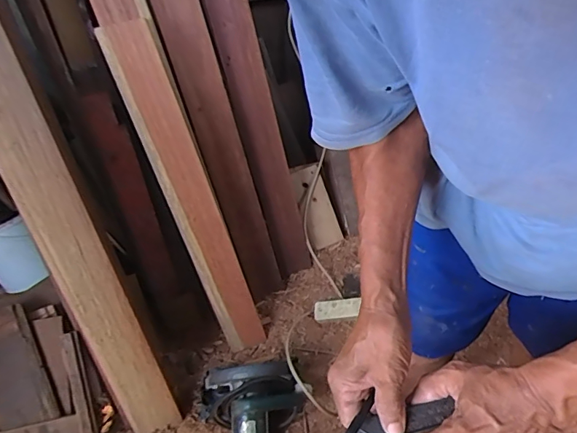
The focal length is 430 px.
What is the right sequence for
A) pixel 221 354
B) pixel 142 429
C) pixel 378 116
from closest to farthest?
pixel 378 116 → pixel 142 429 → pixel 221 354

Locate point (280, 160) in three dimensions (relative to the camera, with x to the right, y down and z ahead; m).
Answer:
(-0.018, -0.171, 1.324)

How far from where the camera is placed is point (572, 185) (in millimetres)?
304

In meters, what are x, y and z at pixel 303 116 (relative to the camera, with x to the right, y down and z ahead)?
(0.064, -0.371, 1.614)

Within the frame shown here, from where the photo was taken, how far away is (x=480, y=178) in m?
0.343

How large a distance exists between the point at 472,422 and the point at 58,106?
102.9cm

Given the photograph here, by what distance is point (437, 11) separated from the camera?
0.774 ft

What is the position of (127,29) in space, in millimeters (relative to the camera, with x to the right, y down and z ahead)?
(-328, -391, 963)

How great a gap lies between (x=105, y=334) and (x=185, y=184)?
38.2 cm

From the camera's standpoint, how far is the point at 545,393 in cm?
33.6

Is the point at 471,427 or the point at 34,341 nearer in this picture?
the point at 471,427

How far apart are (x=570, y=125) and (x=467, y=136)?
69 mm

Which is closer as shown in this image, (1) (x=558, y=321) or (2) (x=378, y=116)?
(2) (x=378, y=116)

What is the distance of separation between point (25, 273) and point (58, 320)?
0.243 metres

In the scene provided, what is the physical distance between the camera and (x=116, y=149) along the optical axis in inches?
49.21

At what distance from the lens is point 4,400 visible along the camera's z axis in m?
1.141

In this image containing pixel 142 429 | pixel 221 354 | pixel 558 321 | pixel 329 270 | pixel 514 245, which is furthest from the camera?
pixel 329 270

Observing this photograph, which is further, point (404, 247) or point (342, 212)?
point (342, 212)

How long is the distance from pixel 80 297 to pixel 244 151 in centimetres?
53.3

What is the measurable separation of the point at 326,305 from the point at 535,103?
107.8 centimetres

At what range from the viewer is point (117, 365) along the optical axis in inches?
40.55

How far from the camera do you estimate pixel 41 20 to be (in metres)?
1.040

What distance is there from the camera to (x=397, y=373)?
38.0 centimetres
